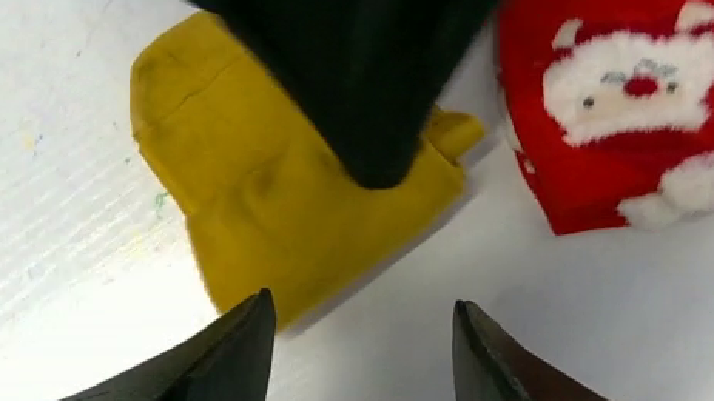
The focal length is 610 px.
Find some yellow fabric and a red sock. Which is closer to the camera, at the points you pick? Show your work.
Yellow fabric: pixel (281, 221), depth ≈ 17.4 cm
Red sock: pixel (623, 74), depth ≈ 20.5 cm
Depths: 17.4 < 20.5
Closer: yellow fabric
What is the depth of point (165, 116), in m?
0.200
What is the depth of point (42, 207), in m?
0.205
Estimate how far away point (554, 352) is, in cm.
20.6
